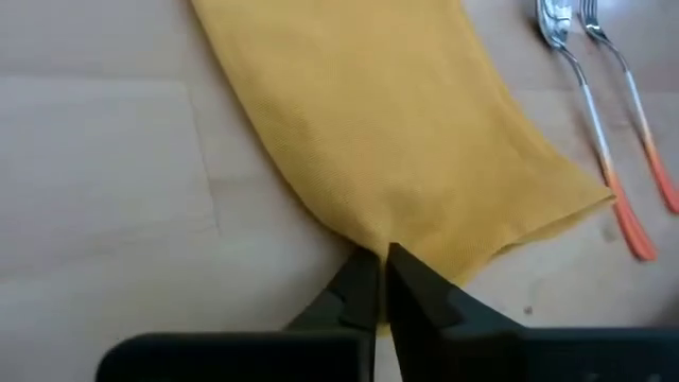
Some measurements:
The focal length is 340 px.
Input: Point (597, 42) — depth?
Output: 19.3cm
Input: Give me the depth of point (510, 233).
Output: 12.4cm
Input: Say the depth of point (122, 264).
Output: 7.2cm
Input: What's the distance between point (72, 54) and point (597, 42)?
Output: 24.2cm
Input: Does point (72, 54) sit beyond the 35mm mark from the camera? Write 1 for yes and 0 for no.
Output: 1
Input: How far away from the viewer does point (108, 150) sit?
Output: 7.5cm
